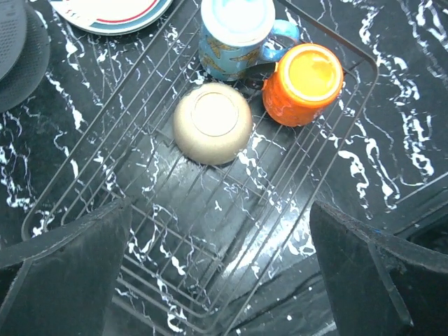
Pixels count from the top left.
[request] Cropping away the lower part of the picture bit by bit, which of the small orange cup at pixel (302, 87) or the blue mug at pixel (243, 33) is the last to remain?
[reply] The blue mug.
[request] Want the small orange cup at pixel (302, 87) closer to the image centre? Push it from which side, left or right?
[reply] Right.
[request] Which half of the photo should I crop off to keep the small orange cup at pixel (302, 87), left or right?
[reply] Left.
